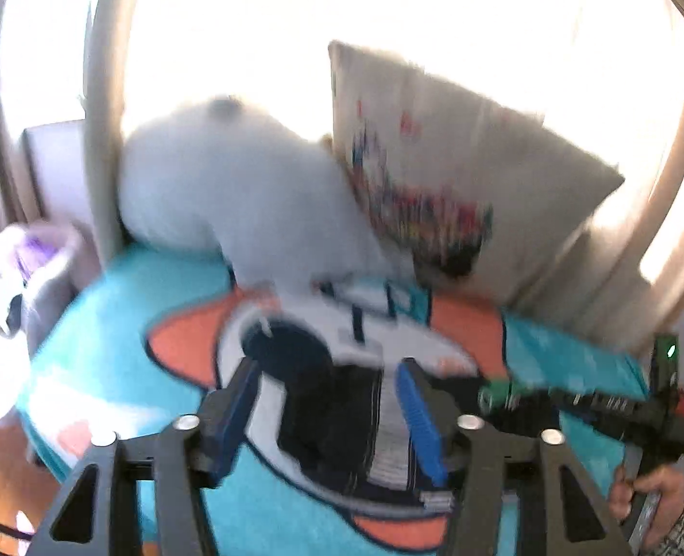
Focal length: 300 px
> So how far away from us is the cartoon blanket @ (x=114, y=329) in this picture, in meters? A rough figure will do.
about 0.27 meters
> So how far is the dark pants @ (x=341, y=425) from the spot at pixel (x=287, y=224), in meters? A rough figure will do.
about 0.22 meters
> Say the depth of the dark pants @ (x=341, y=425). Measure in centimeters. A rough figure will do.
about 24 centimeters
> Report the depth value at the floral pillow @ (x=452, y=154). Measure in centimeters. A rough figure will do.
about 27 centimeters
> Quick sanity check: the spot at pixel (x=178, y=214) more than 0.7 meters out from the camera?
no
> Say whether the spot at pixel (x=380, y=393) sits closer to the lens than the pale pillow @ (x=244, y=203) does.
yes
